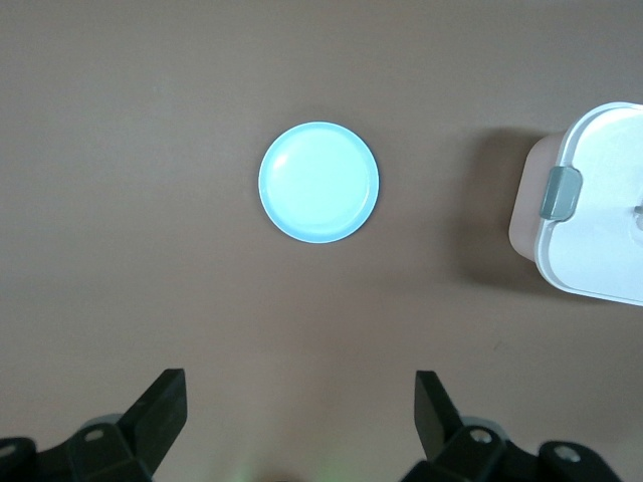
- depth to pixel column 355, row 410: 690 mm.
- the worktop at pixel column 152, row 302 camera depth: 655 mm.
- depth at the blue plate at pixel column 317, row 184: 617 mm.
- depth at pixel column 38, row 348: 668 mm.
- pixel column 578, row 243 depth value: 483 mm.
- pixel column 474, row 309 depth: 659 mm.
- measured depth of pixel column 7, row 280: 647 mm.
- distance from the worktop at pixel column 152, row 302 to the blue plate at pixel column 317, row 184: 343 mm.
